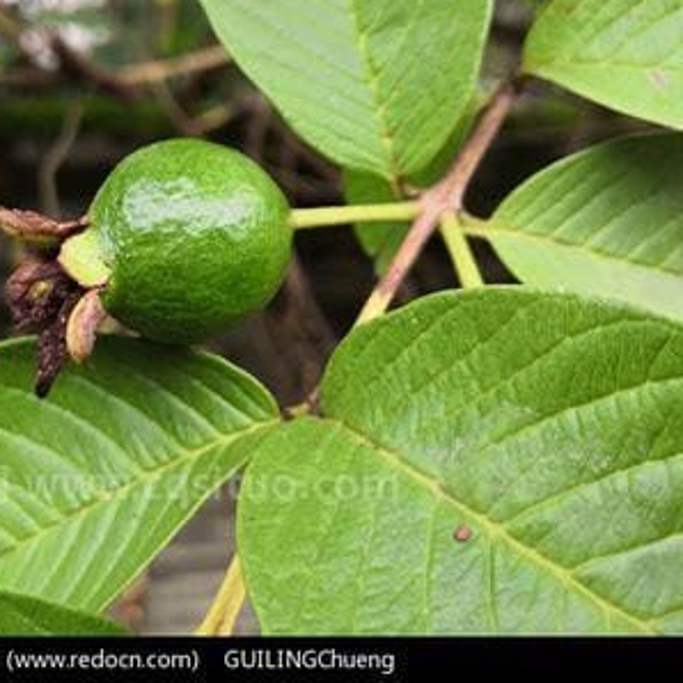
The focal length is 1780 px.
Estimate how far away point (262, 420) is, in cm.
26.0
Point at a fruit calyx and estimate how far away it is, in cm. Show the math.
Position in the image: (53, 289)
Endpoints: (37, 212), (46, 393)
Size in the image = √((46 - 37)² + (393 - 212)²) = 181 px
Physical size ≈ 2.5 cm
Depth = focal length · physical size / size in the image = 1780 · 2.5 / 181 = 24.6 cm
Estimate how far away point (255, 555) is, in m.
0.234
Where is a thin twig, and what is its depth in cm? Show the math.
Position in the image: (443, 200)
Endpoints: (363, 322), (516, 79)
Size in the image = √((516 - 363)² + (322 - 79)²) = 287 px
Physical size ≈ 4.5 cm
Depth = focal length · physical size / size in the image = 1780 · 4.5 / 287 = 27.9 cm
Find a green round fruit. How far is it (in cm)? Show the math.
Position in the image: (189, 239)
Endpoints: (154, 338), (223, 147)
Size in the image = √((223 - 154)² + (338 - 147)²) = 203 px
Physical size ≈ 2.8 cm
Depth = focal length · physical size / size in the image = 1780 · 2.8 / 203 = 24.6 cm
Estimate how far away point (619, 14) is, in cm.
27.8
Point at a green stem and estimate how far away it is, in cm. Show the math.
Position in the image: (354, 214)
Endpoints: (289, 218), (418, 207)
Size in the image = √((418 - 289)² + (218 - 207)²) = 129 px
Physical size ≈ 2.0 cm
Depth = focal length · physical size / size in the image = 1780 · 2.0 / 129 = 27.6 cm
